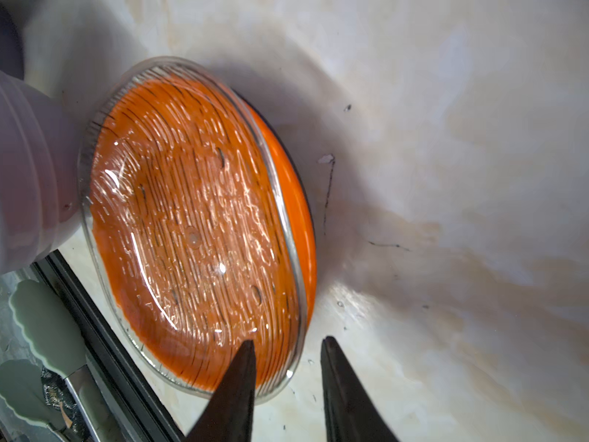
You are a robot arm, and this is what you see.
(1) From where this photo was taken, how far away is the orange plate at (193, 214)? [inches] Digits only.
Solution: 4.6
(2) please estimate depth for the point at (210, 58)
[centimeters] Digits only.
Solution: 11.9
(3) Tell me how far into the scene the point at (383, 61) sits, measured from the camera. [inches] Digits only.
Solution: 3.6
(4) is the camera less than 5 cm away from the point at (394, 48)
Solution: no
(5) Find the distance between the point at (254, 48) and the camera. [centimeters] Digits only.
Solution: 10.9
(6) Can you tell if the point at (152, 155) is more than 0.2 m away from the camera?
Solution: no
